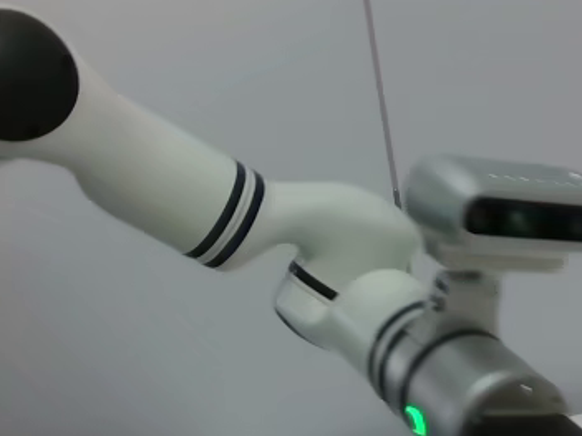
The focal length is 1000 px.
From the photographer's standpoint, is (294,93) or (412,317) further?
(294,93)

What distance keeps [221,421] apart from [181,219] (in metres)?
0.39

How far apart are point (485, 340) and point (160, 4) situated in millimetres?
454

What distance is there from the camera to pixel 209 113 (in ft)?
2.78

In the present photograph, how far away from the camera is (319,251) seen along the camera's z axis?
56.6 cm

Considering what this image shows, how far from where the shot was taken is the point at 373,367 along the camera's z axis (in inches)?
20.58

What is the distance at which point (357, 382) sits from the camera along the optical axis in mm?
873

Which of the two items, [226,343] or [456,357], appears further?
[226,343]

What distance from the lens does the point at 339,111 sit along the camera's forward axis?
85.0 centimetres

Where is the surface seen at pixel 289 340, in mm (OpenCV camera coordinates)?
(-2, 107, 867)

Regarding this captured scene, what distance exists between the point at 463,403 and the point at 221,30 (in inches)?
18.34

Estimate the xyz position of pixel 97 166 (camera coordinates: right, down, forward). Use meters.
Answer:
(-0.096, -0.025, 0.508)

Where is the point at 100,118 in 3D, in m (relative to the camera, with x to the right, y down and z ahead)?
(-0.092, -0.048, 0.499)

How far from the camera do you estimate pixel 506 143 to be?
0.86 m

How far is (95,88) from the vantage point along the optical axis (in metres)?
0.50

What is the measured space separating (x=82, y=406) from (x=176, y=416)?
0.265 ft

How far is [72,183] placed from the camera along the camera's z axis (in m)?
0.85

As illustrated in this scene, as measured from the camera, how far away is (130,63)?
84.0 centimetres

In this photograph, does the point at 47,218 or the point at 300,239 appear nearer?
the point at 300,239

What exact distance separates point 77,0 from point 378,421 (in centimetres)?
43.5

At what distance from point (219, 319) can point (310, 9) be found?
0.27m
